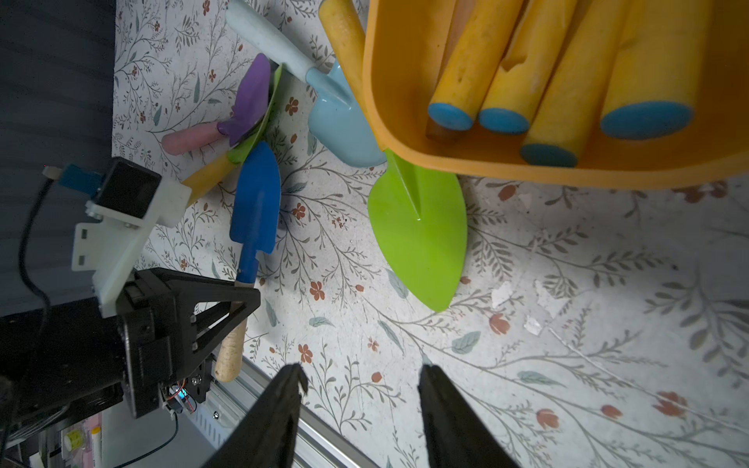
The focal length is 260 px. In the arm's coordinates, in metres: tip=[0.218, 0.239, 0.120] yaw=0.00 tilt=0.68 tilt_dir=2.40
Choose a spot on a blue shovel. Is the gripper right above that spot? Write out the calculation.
Blue shovel: at (258, 186)
Going straight down, the gripper lands at: (441, 303)
Error right in the image ≈ -0.175 m
Error up in the image ≈ 0.086 m
Image right, in the arm's axes = (cos(yaw), sin(yaw)) = (cos(0.00), sin(0.00)) = (1.000, 0.000)
Image up, in the arm's axes = (-sin(yaw), cos(yaw)) = (0.000, 1.000)
Move = error right × image right + error up × image up = -0.175 × (1.000, 0.000) + 0.086 × (0.000, 1.000) = (-0.175, 0.086) m
Target = tip + move = (0.218, 0.239) + (-0.175, 0.086) = (0.043, 0.325) m
Length of the move = √((-0.175)² + 0.086²) = 0.195 m
Lined up (within 0.02 m)? 0.195 ≥ 0.02, so no
